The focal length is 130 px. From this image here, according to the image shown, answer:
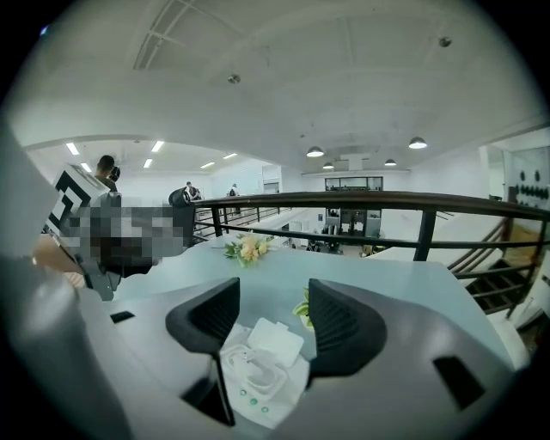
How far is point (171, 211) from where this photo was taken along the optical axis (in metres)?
1.096

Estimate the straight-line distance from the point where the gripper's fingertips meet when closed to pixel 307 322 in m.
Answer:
0.184

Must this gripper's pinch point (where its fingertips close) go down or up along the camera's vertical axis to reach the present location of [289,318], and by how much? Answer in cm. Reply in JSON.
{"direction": "down", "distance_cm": 16.6}

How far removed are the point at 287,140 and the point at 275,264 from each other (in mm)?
5134

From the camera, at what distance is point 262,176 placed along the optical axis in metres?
5.463

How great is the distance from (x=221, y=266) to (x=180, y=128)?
113.14 inches

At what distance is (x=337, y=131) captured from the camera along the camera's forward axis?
3806 mm

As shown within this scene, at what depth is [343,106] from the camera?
2.645 metres

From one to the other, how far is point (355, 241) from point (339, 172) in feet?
20.394

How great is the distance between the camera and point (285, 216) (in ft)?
16.023

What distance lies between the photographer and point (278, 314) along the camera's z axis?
0.253m

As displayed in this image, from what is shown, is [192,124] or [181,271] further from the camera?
[192,124]

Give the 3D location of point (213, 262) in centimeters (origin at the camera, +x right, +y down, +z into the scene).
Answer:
(-26.0, 18.7, 49.2)

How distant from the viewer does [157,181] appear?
4.216 meters

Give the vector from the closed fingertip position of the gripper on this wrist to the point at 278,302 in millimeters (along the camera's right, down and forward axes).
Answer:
(12, 158, 184)

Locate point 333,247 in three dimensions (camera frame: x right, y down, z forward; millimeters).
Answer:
(2657, 1357, 5611)

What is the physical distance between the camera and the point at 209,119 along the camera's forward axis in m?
2.202

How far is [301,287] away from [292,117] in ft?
14.100

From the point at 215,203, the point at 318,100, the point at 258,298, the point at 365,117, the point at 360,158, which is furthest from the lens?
the point at 360,158

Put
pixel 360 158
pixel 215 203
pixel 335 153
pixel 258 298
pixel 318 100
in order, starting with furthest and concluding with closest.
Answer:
1. pixel 335 153
2. pixel 360 158
3. pixel 318 100
4. pixel 215 203
5. pixel 258 298

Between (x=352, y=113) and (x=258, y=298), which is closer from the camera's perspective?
(x=258, y=298)

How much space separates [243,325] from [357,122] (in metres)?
5.159

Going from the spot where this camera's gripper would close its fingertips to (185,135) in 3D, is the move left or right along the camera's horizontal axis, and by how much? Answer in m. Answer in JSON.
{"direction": "left", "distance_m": 1.808}

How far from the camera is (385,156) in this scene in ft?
13.641

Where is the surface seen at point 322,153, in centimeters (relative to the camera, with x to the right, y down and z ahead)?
(135.8, -188.0, 344.6)

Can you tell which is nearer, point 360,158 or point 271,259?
point 271,259

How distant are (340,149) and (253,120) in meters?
4.013
